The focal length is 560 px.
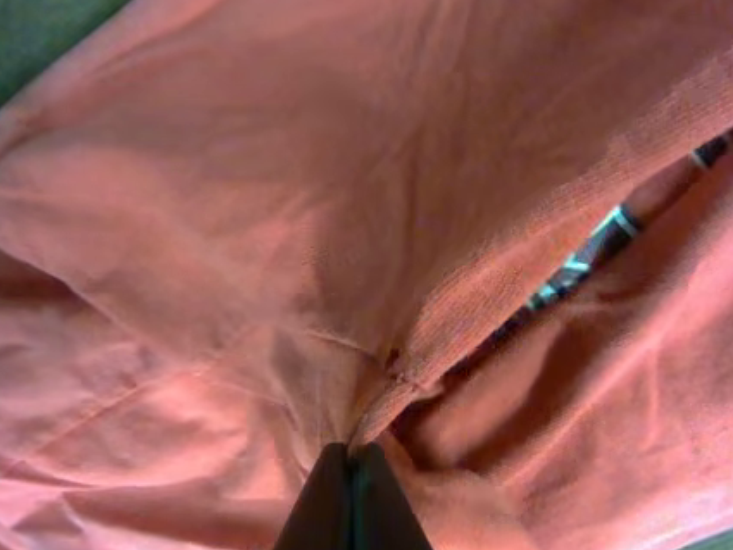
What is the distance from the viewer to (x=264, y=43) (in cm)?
15.4

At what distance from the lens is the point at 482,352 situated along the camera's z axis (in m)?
0.161

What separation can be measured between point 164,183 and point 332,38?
62mm

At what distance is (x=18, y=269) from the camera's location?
0.177 m

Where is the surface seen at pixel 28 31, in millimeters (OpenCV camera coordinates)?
(-106, -76, 172)

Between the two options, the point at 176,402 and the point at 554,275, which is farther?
the point at 176,402

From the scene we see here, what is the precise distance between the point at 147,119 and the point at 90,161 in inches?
0.81

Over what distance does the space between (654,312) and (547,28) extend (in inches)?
3.00

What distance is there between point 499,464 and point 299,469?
0.061 metres

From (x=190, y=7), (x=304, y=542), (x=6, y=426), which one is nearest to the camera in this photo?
(x=304, y=542)

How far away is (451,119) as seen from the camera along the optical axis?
0.150 metres

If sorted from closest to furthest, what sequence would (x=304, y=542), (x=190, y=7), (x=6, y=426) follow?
(x=304, y=542)
(x=190, y=7)
(x=6, y=426)

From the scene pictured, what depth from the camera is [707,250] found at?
0.448 ft

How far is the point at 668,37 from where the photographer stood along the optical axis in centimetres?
12.9

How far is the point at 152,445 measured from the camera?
18.2 cm

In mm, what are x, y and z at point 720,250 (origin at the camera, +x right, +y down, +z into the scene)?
(86, -6, 136)

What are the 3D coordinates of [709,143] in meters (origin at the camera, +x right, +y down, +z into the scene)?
(0.085, -0.033, 0.139)

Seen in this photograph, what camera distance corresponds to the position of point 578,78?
0.136 meters

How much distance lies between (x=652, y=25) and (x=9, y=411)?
0.693ft

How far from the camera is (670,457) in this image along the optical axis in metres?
0.151

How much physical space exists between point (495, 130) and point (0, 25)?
15.7 centimetres

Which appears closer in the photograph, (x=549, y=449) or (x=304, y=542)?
(x=304, y=542)

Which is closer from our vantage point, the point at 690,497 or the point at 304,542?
the point at 304,542
